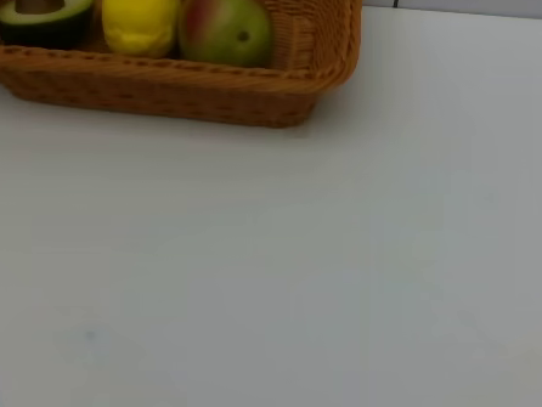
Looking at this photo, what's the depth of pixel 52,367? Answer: approx. 39.1 cm
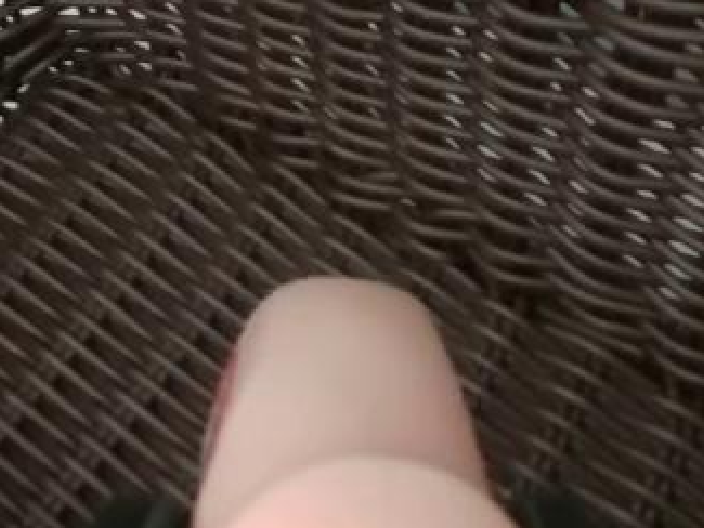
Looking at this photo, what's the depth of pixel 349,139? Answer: approx. 28.4 cm
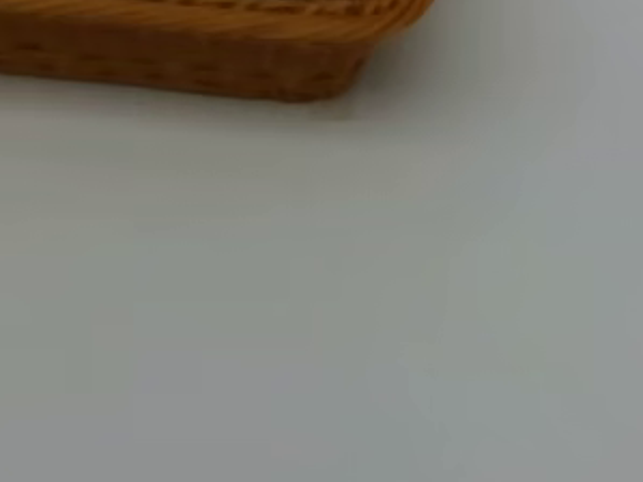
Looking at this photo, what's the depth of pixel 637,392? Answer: approx. 43.7 cm
